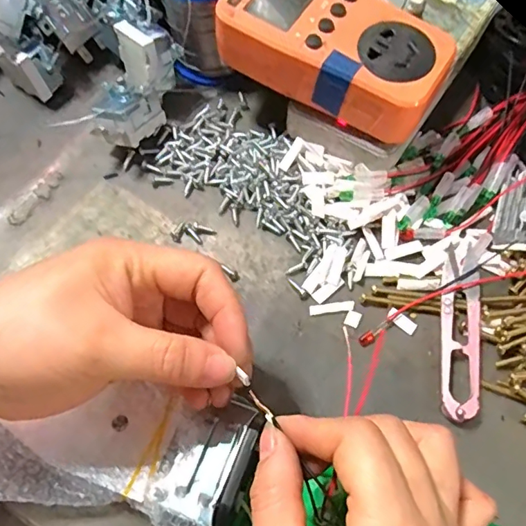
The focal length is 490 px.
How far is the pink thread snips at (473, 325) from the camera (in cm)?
27.3
